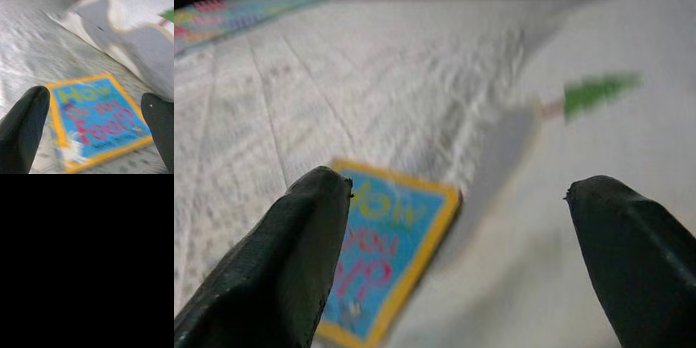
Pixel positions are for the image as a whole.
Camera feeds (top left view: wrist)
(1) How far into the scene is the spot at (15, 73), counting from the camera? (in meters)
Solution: 0.353 m
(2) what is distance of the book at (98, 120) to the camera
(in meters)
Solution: 0.255 m
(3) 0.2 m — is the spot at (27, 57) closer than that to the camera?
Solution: no
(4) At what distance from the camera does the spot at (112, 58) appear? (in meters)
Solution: 0.414 m
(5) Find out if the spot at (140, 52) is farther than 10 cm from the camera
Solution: yes
